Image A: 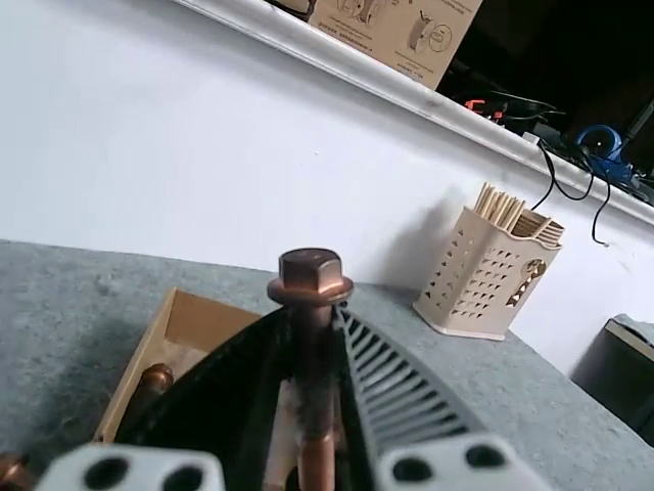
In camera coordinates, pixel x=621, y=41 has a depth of 42.1 inches.
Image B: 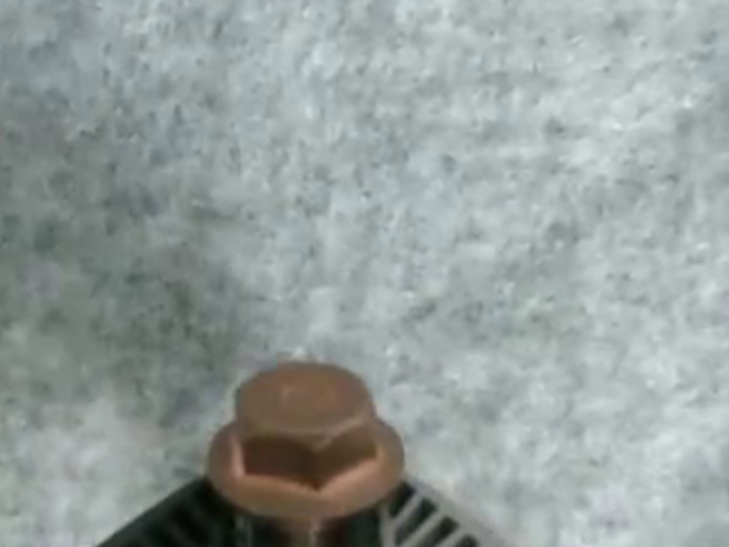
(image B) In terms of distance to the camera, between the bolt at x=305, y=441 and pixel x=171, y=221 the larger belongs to pixel x=171, y=221.
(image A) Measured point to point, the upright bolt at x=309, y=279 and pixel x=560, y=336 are 40.6 inches apart.
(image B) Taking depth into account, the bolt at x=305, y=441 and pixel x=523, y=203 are 2.3 inches apart.
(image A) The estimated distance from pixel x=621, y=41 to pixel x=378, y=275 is 34.7 inches.
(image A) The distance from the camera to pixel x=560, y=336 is 39.1 inches.
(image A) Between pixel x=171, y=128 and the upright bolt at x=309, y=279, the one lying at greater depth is pixel x=171, y=128.
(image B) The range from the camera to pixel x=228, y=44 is 5.9 inches.
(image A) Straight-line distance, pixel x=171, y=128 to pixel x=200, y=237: 5.0 inches.
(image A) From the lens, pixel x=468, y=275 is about 24.3 inches away.
